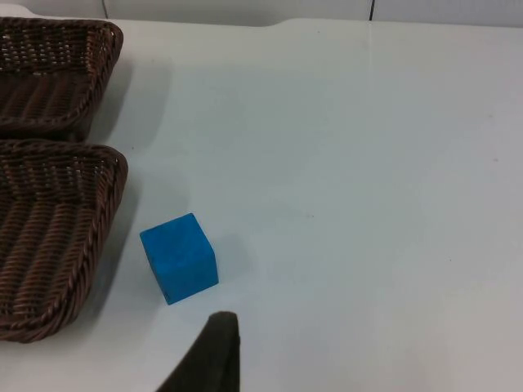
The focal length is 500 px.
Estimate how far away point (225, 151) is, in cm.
55.7
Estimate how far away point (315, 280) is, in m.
0.449
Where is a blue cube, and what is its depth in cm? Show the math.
Position in the image: (178, 257)
Edge pixels: (166, 222), (197, 292)
Apparent span = √((197 − 166)² + (292 − 222)²) = 77 px
True span ≈ 6.8 cm
Depth = focal length × true span / apparent span = 500 × 6.8 / 77 = 44.2 cm
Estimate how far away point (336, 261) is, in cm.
46.2
